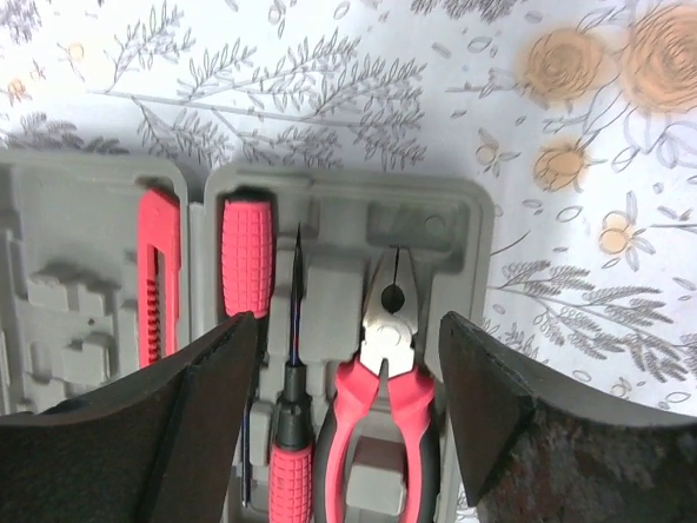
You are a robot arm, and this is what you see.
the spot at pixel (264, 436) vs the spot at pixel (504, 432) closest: The spot at pixel (504, 432)
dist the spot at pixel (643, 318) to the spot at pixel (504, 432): 15 centimetres
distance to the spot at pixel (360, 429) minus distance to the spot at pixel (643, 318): 3 centimetres
